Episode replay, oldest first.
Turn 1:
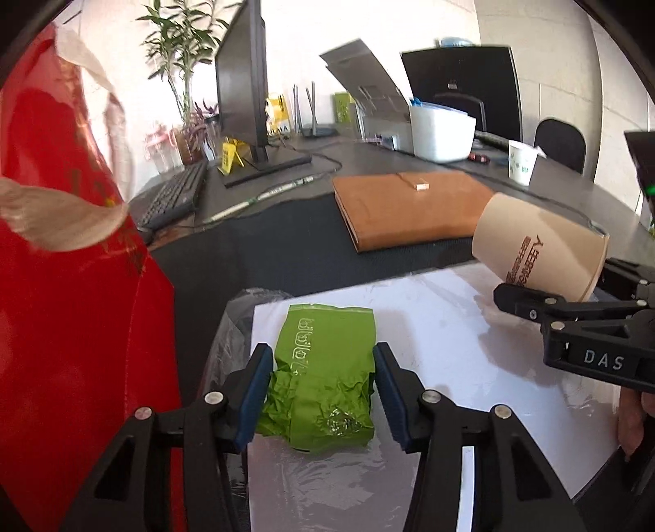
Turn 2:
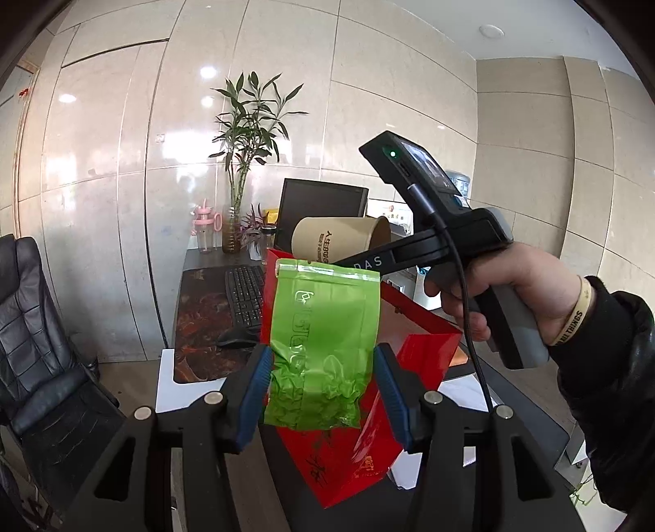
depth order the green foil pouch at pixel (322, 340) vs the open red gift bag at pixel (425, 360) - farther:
the open red gift bag
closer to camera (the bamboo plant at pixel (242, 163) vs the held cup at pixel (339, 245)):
the held cup
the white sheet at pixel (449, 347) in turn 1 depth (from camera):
14.4 cm
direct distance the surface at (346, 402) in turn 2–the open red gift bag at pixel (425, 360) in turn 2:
10.9 cm
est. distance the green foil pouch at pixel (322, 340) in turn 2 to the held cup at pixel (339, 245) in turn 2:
12.7 cm
